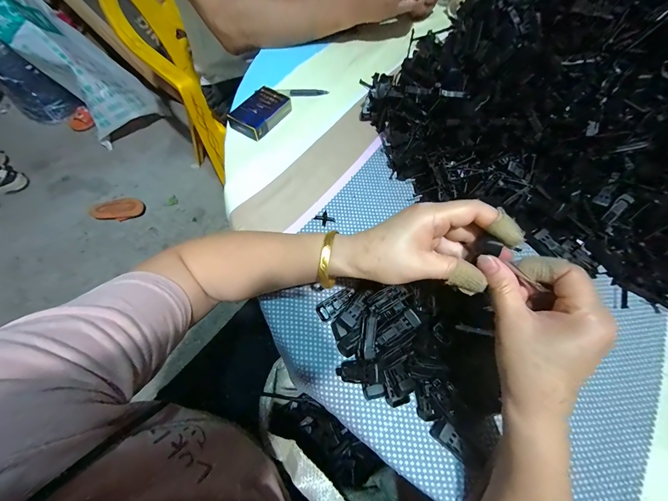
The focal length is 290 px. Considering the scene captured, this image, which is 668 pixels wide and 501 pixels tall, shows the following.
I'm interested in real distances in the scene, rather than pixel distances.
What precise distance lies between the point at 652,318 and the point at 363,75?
541 millimetres

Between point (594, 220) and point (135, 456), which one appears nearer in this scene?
point (135, 456)

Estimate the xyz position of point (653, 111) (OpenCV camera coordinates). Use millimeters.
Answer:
(360, -157, 323)

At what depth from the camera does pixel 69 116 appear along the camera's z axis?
5.375 feet

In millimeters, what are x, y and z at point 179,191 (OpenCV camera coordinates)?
(-797, -306, 1482)

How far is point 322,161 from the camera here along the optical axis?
0.424 m

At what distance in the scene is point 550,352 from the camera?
0.182 metres

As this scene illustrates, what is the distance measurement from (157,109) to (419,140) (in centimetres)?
181.1

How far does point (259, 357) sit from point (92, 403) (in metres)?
0.422

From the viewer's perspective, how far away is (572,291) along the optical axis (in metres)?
0.186

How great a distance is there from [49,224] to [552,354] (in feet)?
6.444

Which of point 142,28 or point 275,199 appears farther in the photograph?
point 142,28

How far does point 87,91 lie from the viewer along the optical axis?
131.7cm

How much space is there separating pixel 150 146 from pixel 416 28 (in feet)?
4.874

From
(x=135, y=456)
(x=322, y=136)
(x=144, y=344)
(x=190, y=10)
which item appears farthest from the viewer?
(x=190, y=10)

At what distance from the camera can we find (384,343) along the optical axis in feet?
0.922

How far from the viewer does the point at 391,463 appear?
0.272 metres

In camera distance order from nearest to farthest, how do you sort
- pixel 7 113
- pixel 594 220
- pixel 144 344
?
pixel 144 344 → pixel 594 220 → pixel 7 113

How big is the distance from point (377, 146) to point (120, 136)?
1.764 metres

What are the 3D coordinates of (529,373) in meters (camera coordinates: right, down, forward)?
(0.127, 0.080, 0.187)

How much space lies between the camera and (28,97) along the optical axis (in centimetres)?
156.0

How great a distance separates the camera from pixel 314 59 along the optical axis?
1.770 ft

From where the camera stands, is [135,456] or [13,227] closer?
[135,456]
